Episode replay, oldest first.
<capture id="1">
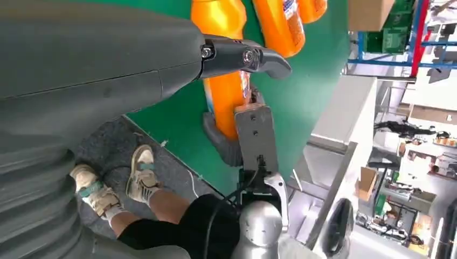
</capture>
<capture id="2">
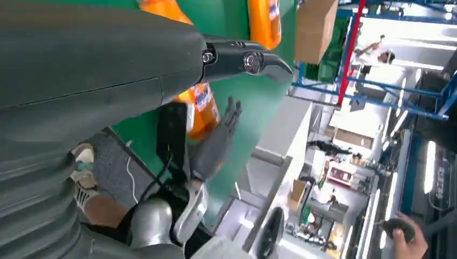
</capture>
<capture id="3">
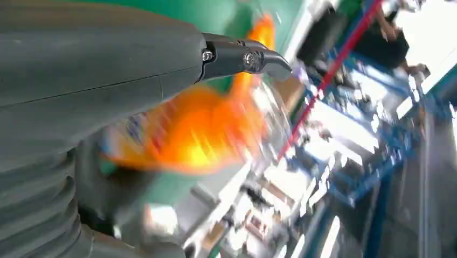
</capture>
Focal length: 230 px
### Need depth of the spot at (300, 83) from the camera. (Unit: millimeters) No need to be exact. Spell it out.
One thousand one hundred twenty-six millimetres

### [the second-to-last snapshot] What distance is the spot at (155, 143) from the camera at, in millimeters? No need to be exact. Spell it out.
Four hundred thirty-seven millimetres

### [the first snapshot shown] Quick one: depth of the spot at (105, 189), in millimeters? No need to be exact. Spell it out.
Nine hundred ninety-six millimetres

